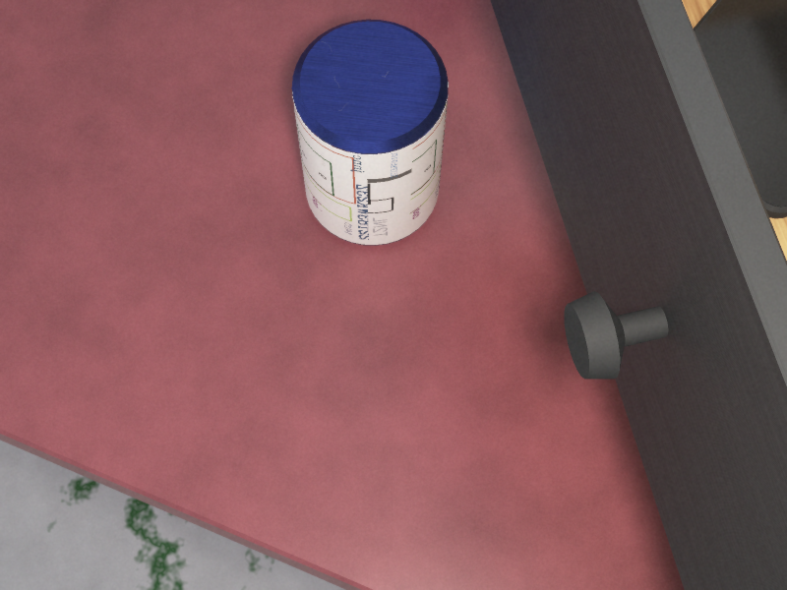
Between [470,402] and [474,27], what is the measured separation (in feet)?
0.76

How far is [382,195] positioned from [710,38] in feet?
0.58

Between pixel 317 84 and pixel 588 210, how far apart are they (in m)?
0.18

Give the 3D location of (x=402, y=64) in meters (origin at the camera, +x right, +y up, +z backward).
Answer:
(0.004, 0.109, -0.546)

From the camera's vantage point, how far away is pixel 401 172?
1.826ft

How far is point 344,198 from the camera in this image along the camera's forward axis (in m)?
0.58

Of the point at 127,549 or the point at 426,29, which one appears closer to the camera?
the point at 426,29

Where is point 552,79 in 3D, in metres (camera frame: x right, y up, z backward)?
(0.058, 0.079, -0.425)

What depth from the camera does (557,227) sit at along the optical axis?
2.089 ft

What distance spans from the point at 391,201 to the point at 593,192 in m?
0.19

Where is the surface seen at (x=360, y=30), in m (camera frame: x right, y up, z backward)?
(-0.016, 0.126, -0.553)

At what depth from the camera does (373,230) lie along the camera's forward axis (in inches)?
23.99

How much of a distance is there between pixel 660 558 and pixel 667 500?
0.608 feet

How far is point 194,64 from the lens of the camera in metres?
0.67

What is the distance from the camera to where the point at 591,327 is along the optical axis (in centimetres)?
34.7

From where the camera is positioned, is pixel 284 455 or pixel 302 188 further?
pixel 302 188

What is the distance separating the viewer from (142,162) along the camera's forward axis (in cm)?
65.0

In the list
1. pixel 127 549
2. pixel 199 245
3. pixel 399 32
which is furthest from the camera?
pixel 127 549

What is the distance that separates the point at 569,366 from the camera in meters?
0.61

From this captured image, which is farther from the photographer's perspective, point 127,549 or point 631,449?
point 127,549

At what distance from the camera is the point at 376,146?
0.53m

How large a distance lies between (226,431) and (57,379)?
3.69 inches

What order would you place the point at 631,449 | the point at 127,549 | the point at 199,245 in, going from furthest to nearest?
the point at 127,549
the point at 199,245
the point at 631,449
